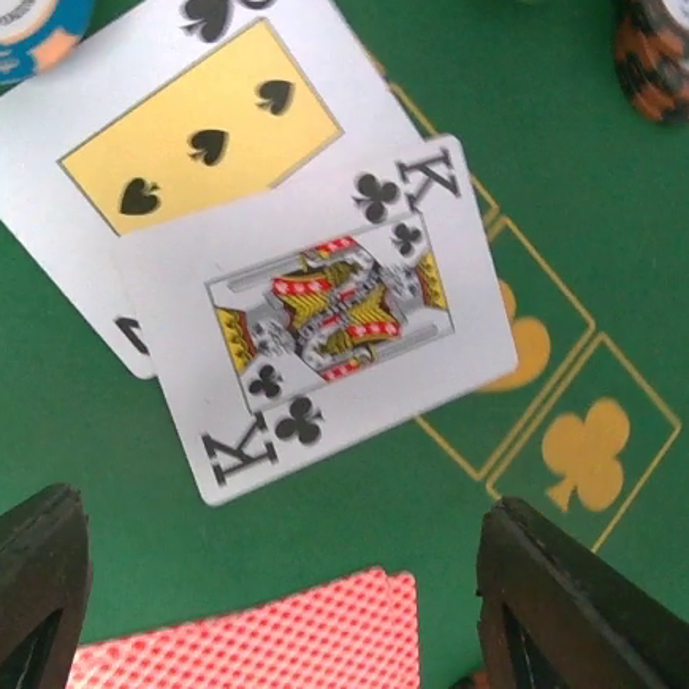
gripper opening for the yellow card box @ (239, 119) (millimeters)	28
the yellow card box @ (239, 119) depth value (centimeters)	13.8
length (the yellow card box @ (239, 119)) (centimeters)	5.5
